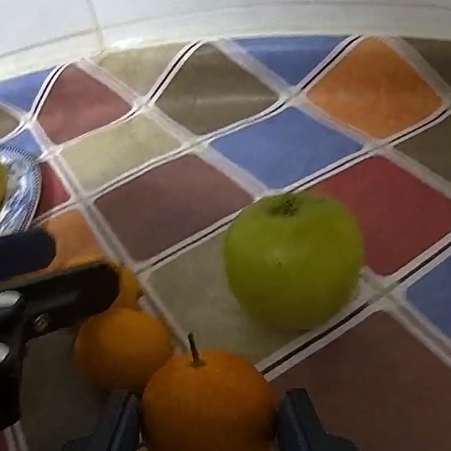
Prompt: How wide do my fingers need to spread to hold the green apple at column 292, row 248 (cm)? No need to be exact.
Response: Around 5 centimeters, I'd say.

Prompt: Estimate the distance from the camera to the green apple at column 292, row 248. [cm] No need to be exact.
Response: Somewhere near 14 centimeters.

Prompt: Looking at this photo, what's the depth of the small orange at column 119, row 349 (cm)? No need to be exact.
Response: About 14 centimeters.

